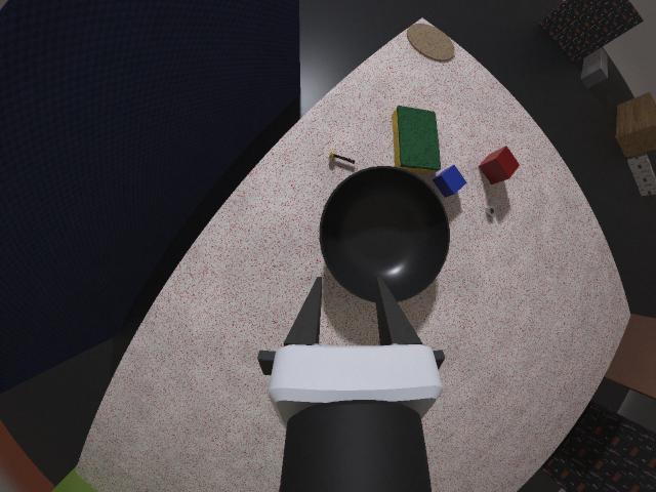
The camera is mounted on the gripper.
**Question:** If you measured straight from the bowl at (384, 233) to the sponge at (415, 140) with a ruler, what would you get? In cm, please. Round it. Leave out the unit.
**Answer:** 14

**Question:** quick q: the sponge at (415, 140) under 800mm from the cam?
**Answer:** Yes.

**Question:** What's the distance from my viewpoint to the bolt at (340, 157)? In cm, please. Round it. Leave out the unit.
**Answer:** 36

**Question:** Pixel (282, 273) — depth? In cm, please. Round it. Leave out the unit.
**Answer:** 36

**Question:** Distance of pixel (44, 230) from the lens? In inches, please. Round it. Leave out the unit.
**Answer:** 14

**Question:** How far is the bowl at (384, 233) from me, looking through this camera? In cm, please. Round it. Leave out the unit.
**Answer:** 37

